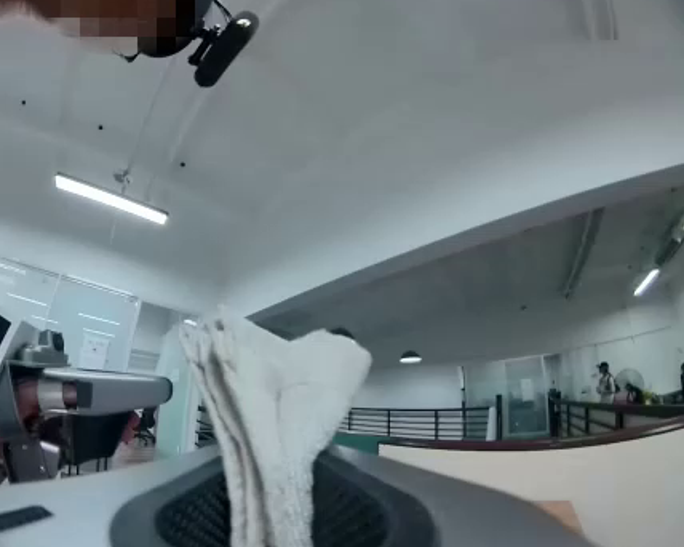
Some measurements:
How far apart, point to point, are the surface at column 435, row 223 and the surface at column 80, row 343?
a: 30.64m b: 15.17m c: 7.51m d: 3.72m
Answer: d
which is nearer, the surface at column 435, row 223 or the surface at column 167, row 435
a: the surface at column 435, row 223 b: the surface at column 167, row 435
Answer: a
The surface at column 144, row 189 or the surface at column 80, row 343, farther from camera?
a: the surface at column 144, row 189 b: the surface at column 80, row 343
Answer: a
